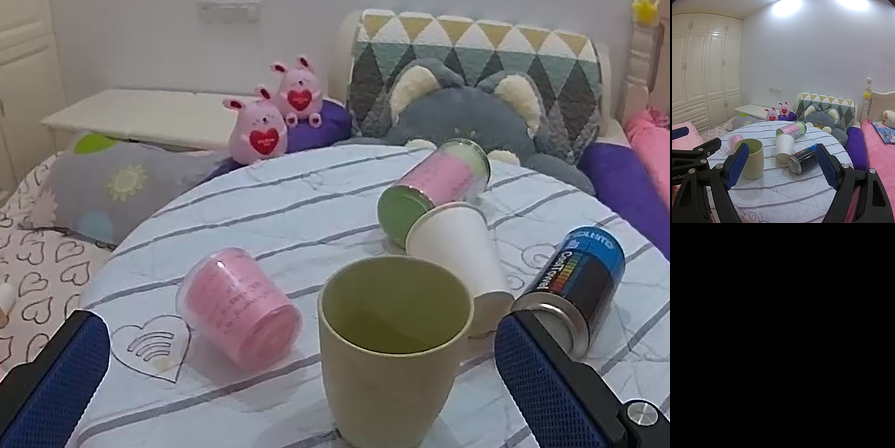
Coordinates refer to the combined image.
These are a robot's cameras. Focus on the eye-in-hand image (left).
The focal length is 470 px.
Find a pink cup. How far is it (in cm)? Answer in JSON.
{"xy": [241, 306], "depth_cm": 28.5}
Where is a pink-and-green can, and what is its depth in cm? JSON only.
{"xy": [435, 189], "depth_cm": 39.6}
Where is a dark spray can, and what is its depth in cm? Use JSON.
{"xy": [576, 288], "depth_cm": 26.5}
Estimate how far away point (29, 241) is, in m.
1.140
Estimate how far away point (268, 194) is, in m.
0.514
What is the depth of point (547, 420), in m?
0.075
